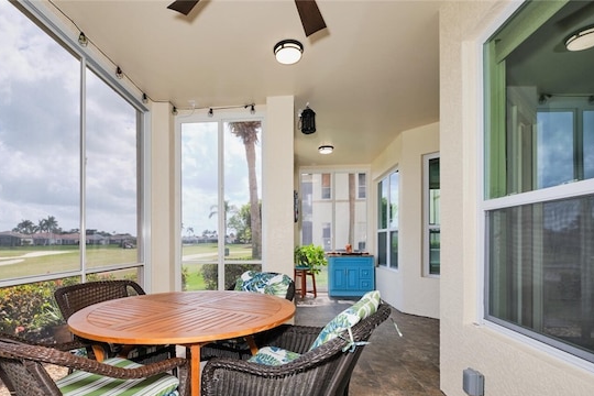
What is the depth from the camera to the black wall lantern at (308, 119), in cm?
343.8
